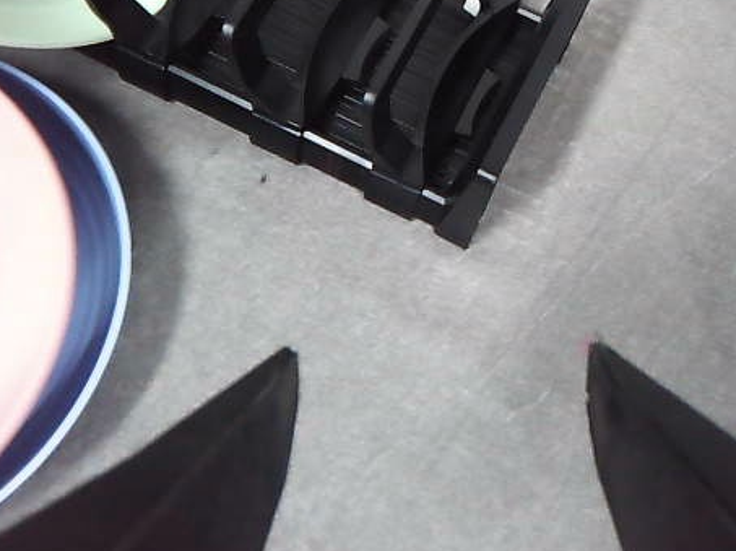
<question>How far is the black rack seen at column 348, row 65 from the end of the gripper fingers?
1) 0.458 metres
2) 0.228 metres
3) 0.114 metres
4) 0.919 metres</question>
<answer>2</answer>
